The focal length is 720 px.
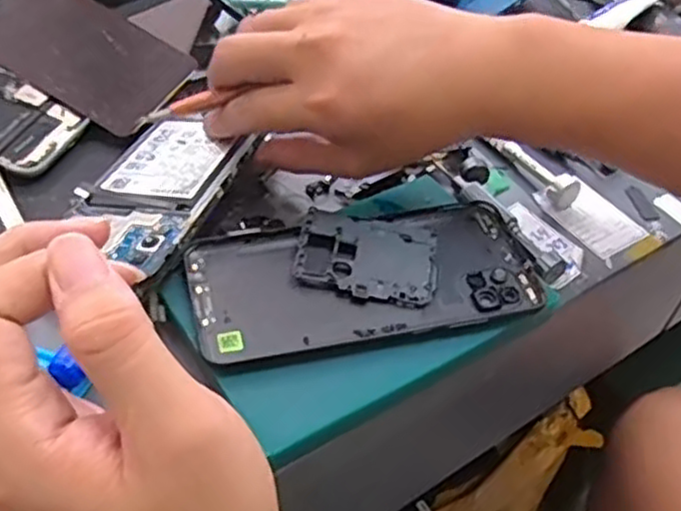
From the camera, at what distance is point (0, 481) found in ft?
0.652

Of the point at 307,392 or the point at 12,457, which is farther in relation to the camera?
the point at 307,392

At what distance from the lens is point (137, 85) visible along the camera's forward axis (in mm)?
438

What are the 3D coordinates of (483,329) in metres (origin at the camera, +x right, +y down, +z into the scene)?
(0.066, 0.034, 0.329)

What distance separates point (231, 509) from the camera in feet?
0.698

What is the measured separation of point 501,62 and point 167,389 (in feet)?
0.728

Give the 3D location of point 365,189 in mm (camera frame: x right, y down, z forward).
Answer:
(15, -38, 416)

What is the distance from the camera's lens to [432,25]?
0.344 meters

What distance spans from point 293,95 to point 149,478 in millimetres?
202

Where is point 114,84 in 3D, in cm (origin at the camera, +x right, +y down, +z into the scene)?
(-13.5, -10.2, 43.8)

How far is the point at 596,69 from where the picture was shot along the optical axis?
1.097 feet

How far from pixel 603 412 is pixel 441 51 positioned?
0.625 meters

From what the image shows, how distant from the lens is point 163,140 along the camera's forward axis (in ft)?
1.354

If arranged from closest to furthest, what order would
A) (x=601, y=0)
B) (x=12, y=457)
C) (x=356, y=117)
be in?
(x=12, y=457)
(x=356, y=117)
(x=601, y=0)

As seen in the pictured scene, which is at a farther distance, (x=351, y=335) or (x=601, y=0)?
(x=601, y=0)

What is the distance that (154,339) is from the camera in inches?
8.18

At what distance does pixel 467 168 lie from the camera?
1.399 ft

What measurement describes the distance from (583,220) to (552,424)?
46.1 centimetres

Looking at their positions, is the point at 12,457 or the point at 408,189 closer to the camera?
the point at 12,457

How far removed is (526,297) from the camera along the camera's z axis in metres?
0.346

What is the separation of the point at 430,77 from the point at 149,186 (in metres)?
0.153

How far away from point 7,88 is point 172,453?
31.4 centimetres

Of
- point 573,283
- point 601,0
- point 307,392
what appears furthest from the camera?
point 601,0
